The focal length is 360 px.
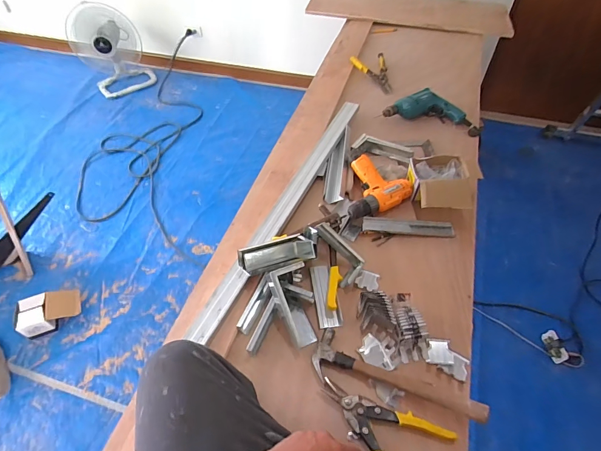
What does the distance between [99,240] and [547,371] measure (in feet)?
6.741

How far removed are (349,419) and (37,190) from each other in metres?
2.206

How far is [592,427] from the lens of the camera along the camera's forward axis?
1233 millimetres

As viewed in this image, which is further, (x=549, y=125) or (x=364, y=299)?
(x=549, y=125)

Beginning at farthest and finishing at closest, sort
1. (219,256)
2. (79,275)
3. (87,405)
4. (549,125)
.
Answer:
(549,125) > (79,275) > (87,405) > (219,256)

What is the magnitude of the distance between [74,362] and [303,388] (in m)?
1.192

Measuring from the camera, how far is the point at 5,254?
165.3 centimetres

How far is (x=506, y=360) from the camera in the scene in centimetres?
139.0

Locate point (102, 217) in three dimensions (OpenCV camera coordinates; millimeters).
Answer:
(-1045, -40, 1925)

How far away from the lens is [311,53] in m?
2.296

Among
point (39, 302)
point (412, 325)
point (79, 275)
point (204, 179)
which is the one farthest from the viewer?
point (204, 179)

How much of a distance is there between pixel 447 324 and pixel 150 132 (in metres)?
2.204

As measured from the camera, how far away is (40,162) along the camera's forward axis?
224.3cm

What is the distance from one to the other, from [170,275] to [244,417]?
4.169 feet

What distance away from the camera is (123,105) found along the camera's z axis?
8.385ft

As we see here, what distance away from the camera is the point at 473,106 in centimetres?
127.7

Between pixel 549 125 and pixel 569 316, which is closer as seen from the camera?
pixel 569 316

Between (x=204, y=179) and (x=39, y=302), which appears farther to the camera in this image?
(x=204, y=179)

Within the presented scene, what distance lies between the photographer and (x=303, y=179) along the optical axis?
0.989 metres

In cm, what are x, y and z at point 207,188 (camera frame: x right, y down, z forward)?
(-52.2, -20.7, 204.9)

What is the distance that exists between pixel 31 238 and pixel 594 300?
2643mm

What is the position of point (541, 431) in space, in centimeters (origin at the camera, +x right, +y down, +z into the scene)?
(83.6, 71.5, 123.6)

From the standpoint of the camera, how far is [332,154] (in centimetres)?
108.2
